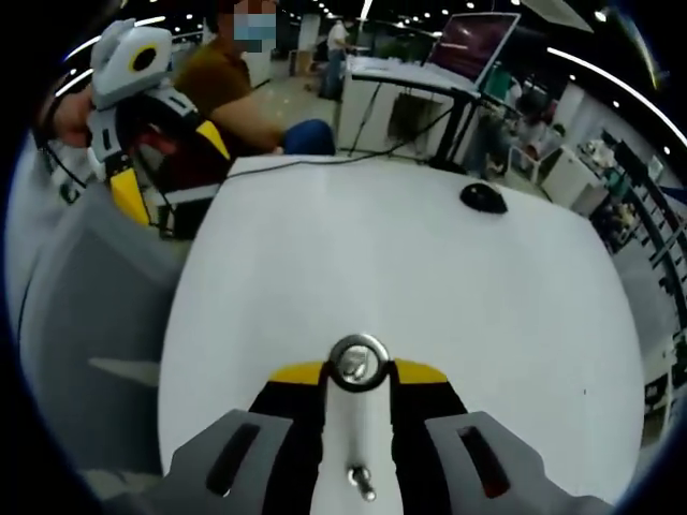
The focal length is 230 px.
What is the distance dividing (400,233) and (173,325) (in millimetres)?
309

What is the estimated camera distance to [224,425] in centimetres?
4.7

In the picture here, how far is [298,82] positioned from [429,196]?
4986 mm

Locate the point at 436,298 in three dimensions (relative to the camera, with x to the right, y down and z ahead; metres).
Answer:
(0.098, 0.041, 0.249)

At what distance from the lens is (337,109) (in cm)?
244.8

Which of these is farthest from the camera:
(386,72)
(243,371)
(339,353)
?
(386,72)

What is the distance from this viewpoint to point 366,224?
0.993 feet

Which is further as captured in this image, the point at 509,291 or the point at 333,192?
the point at 333,192

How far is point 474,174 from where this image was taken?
1.507 metres

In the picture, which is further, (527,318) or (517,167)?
(517,167)

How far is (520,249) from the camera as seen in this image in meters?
0.319

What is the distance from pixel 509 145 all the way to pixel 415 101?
0.806 metres

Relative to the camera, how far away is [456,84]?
0.308m

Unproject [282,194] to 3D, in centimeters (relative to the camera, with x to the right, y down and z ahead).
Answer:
(-10.2, -10.2, 32.1)

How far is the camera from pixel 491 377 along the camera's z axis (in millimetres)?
197

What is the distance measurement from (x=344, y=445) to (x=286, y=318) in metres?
0.137

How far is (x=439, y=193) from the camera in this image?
36.8 centimetres

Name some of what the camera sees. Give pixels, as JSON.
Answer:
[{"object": "large washer", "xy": [356, 362]}]
